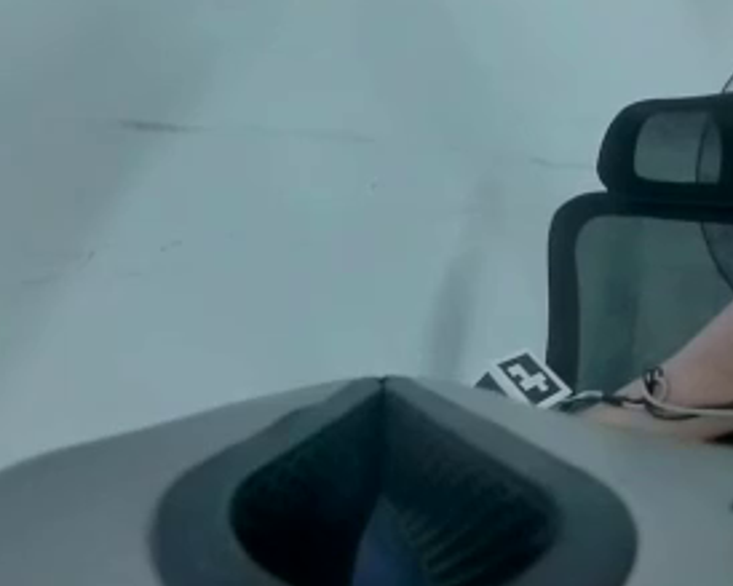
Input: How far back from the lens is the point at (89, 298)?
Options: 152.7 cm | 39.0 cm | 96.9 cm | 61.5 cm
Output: 39.0 cm
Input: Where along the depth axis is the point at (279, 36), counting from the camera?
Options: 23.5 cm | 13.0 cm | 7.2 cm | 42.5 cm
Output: 42.5 cm
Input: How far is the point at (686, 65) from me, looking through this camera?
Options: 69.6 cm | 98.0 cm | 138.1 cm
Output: 138.1 cm
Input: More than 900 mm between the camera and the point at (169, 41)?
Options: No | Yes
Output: No
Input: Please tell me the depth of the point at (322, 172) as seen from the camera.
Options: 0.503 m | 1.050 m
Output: 0.503 m
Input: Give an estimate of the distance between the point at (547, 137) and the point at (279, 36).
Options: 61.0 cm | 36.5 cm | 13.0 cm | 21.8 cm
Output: 61.0 cm
